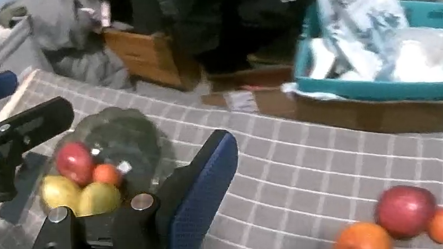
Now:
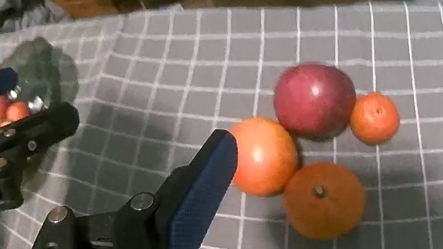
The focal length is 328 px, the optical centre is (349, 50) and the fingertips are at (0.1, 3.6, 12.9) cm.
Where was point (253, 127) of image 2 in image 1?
[364, 229]
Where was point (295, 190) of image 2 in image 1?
out of view
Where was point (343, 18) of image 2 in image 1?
[424, 146]
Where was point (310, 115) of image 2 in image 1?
[407, 224]
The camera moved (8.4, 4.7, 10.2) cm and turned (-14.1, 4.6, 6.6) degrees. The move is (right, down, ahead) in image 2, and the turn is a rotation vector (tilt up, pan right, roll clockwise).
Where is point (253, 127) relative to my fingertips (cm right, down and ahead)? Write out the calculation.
Same point in image 1: (364, 229)
Lens distortion: too large to triangulate
Depth by eye ≈ 24.4 cm
Right of the camera ≈ -7.5 cm
Down from the camera ≈ 6.0 cm
From the fingertips = (right, down, depth) - fingertips = (-7.5, 6.0, 24.4) - (0.1, 3.6, 12.9) = (-7.6, 2.4, 11.5) cm
Would the fingertips close on that exact spot? no
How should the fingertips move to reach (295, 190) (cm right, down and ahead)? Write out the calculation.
Same point in image 1: out of view, so can't triangulate
Depth by eye ≈ 22.5 cm
Right of the camera ≈ -4.0 cm
Down from the camera ≈ 10.4 cm
From the fingertips = (right, down, depth) - fingertips = (-4.0, 10.4, 22.5) - (0.1, 3.6, 12.9) = (-4.1, 6.8, 9.6) cm
Would the fingertips close on that exact spot? no
